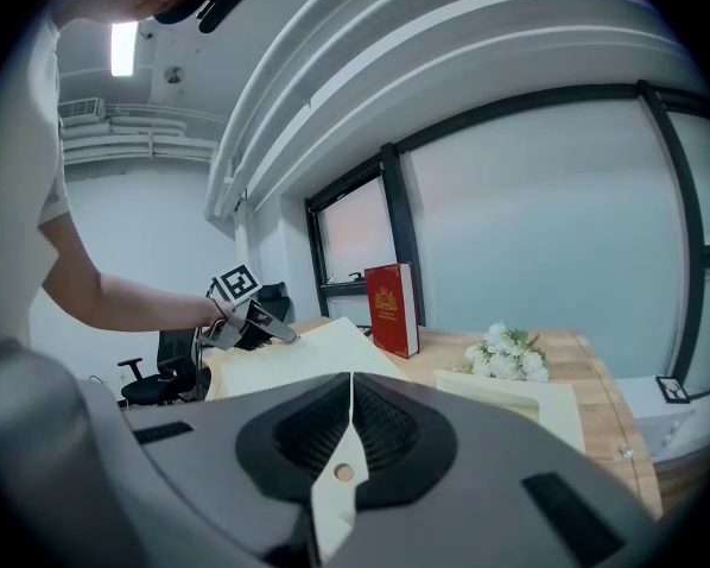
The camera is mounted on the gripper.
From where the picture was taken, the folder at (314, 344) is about 36 cm away.
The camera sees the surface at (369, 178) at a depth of 114 cm.
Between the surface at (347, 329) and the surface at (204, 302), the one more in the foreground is the surface at (204, 302).
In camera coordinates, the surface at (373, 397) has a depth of 8 cm.
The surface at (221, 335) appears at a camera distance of 26 cm.
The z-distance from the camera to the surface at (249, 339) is 32 cm.
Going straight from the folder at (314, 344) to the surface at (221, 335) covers 18 cm.
